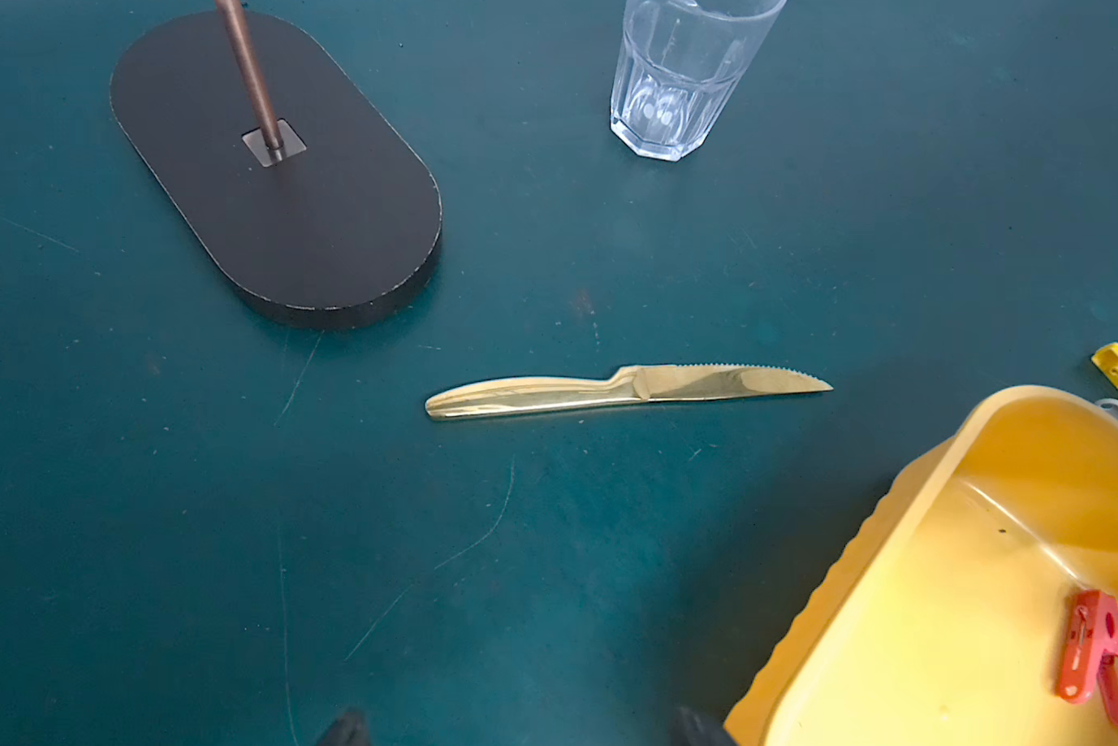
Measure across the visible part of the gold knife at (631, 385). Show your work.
Real size ≈ 20.4 cm
Edges: (426, 400), (802, 373)
Size in pixels = sqrt((802 - 426)^2 + (400 - 373)^2) = 377 px
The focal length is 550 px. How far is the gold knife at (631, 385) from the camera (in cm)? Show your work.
Distance from the camera = focal length * real size / size in pixels = 550 * 20.4 / 377 = 29.8 cm
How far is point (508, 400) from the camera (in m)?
0.271
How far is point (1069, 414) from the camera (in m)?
0.238
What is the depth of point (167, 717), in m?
0.206
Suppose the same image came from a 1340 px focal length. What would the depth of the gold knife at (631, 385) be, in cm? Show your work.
Distance from the camera = focal length * real size / size in pixels = 1340 * 20.4 / 377 = 72.5 cm
